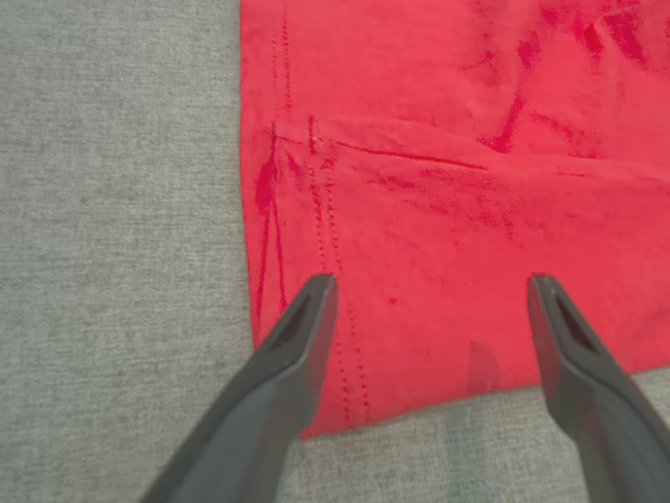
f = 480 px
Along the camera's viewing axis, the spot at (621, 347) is 14.3 centimetres out.
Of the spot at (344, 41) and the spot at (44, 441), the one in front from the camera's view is the spot at (44, 441).
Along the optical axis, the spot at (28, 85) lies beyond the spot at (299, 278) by 2.7 centimetres.
